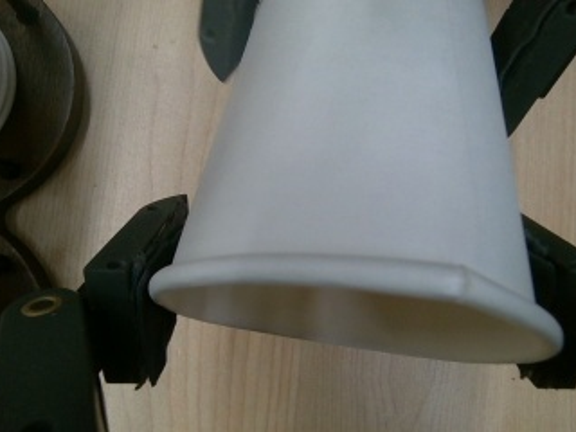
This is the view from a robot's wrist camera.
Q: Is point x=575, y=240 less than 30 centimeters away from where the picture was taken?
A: yep
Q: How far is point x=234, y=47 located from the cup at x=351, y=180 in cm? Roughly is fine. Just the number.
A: 6
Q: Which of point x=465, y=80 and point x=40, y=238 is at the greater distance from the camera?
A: point x=40, y=238
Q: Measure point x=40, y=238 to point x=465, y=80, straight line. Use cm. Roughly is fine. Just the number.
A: 17
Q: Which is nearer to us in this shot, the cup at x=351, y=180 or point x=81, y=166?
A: cup at x=351, y=180
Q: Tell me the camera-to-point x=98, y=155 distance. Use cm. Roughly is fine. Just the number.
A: 17
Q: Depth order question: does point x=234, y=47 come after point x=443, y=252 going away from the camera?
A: yep
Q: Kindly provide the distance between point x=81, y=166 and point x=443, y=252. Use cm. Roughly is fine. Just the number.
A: 16
